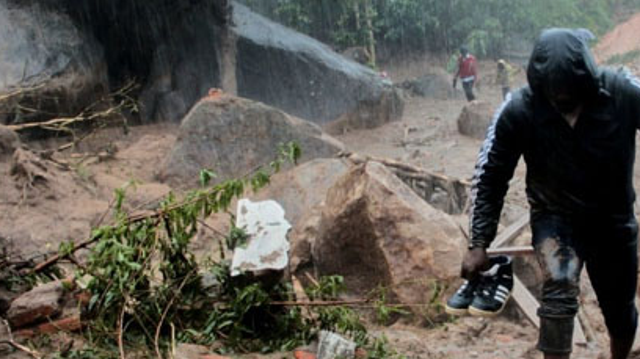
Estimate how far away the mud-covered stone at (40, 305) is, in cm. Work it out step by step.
Edges: (6, 312), (67, 292)
Actual span ≈ 33.7 cm
Apparent span = √((67 - 6)² + (312 - 292)²) = 64 px
Focal length ≈ 820 px
Depth = focal length · actual span / apparent span = 820 · 33.7 / 64 = 431.8 cm
